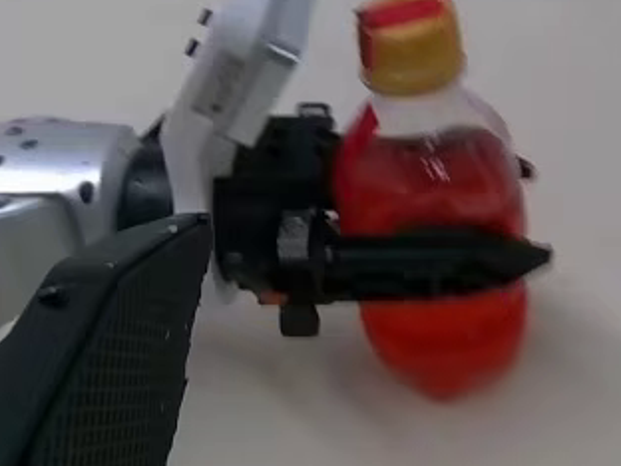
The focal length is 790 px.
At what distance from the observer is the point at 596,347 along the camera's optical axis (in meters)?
0.304

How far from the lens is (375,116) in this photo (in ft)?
0.783

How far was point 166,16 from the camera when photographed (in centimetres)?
54.9

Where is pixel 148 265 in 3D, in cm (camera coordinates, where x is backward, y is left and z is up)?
(-8.5, 1.7, -0.3)

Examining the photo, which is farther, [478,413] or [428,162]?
[478,413]

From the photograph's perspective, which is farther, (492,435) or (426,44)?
(492,435)

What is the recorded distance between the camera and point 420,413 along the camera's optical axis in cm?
29.7

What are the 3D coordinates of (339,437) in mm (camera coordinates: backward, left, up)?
(-296, -11, -75)

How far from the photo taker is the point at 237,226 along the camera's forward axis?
9.98 inches

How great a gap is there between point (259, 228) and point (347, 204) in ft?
0.095

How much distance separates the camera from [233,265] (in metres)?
0.259

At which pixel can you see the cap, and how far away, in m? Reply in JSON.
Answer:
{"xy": [411, 34], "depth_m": 0.210}

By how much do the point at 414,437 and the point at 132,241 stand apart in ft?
0.726

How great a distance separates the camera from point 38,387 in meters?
0.067

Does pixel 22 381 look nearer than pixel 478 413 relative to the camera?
Yes

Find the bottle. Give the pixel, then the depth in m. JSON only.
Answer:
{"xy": [434, 210], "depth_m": 0.238}

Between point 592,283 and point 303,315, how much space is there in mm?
134

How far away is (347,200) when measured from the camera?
24.8cm

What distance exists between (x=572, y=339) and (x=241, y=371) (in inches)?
5.22
